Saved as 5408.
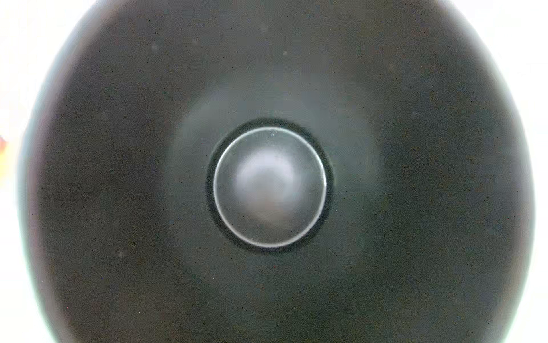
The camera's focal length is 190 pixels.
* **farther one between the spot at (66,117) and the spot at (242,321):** The spot at (242,321)
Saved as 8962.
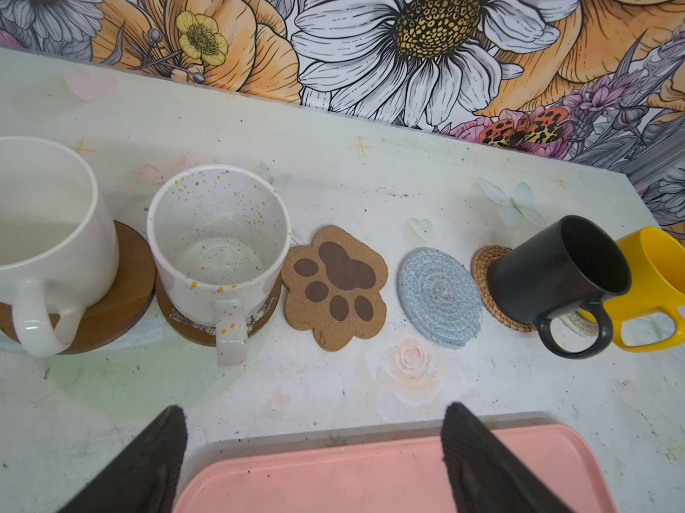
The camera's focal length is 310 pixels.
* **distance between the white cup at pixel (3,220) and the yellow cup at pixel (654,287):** 56 centimetres
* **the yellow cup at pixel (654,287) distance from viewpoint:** 35 centimetres
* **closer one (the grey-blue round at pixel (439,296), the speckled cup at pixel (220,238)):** The speckled cup
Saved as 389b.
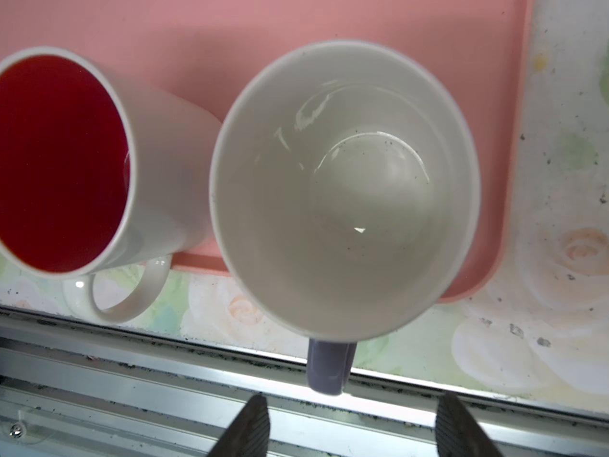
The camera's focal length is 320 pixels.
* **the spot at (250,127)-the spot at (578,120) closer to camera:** The spot at (250,127)
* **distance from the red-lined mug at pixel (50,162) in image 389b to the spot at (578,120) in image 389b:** 26 centimetres
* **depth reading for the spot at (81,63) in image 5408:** 5 centimetres
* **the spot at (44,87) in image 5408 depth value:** 5 centimetres
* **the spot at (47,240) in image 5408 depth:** 5 centimetres
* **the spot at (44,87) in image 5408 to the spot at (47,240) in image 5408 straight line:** 4 centimetres
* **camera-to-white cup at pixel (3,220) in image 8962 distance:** 18 centimetres
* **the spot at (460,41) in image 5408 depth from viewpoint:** 5 centimetres
